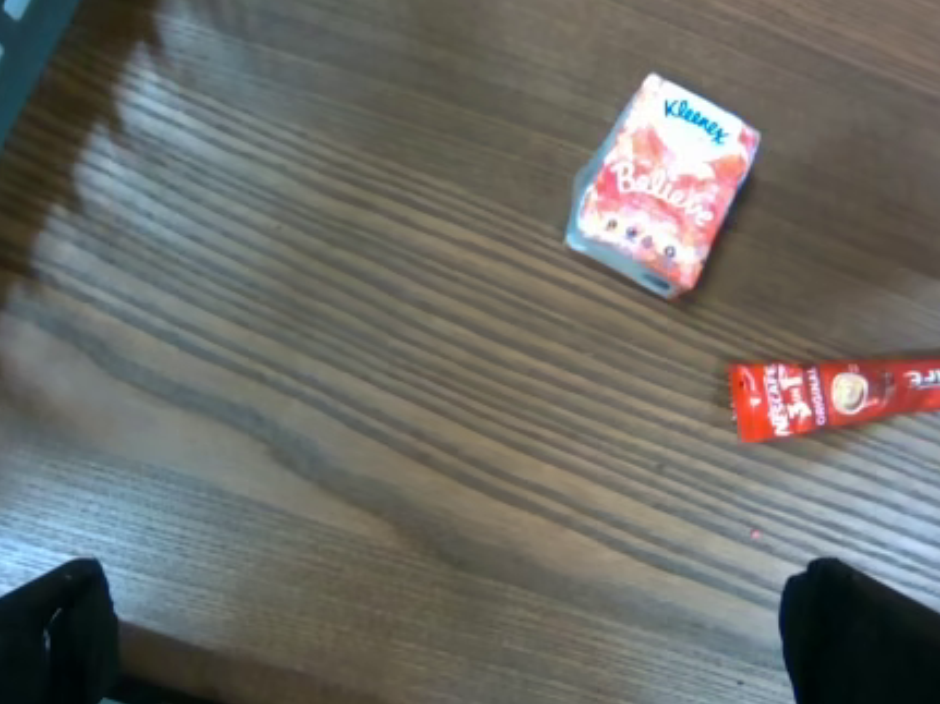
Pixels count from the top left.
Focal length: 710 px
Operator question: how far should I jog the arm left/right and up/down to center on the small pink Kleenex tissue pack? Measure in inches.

right by 3.2; up by 0.3

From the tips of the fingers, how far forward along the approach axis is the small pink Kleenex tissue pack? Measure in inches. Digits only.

8.2

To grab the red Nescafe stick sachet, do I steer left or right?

right

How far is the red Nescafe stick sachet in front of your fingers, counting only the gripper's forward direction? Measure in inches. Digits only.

7.5

